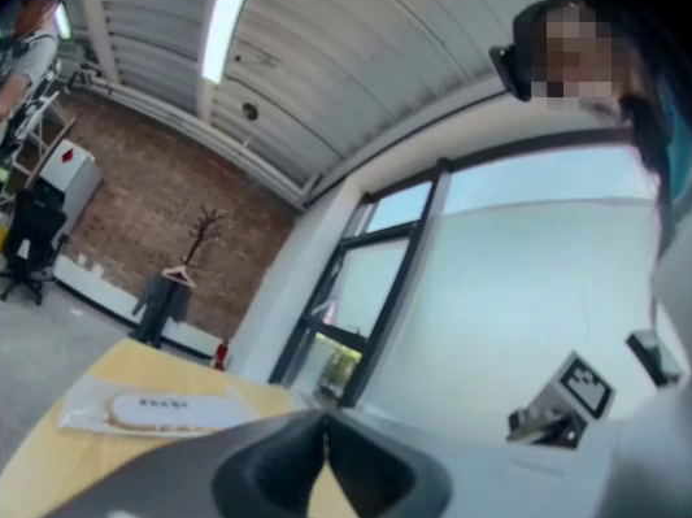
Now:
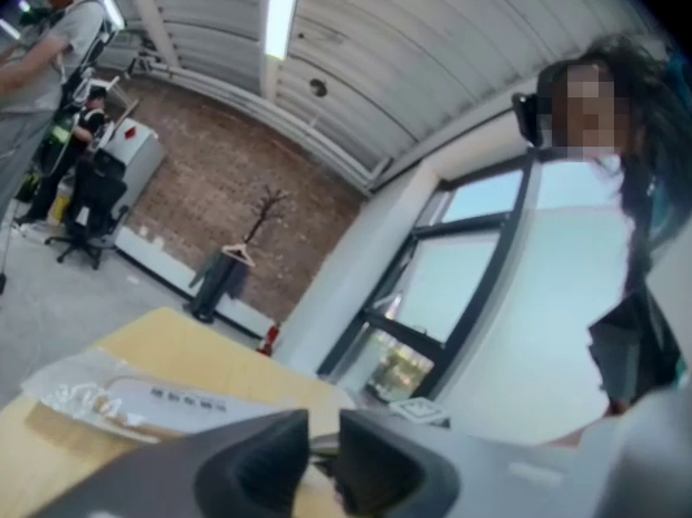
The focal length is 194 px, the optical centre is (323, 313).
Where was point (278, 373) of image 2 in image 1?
[226, 381]
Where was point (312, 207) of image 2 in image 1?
[248, 224]
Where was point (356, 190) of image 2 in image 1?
[290, 205]
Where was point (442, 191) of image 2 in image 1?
[365, 203]
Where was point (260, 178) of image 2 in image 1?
[196, 198]
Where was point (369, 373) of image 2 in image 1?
[318, 376]
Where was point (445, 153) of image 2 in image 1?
[368, 169]
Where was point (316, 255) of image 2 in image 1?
[255, 270]
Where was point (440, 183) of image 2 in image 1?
[364, 196]
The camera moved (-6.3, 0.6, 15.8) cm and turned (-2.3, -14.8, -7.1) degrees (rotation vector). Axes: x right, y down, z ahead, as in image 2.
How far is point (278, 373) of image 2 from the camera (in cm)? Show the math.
In image 1: (226, 381)
Lens distortion: too large to triangulate
Depth by eye ≈ 50.5 cm
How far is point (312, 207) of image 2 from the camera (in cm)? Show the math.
In image 1: (248, 224)
Lens distortion: too large to triangulate
Depth by eye ≈ 243.9 cm
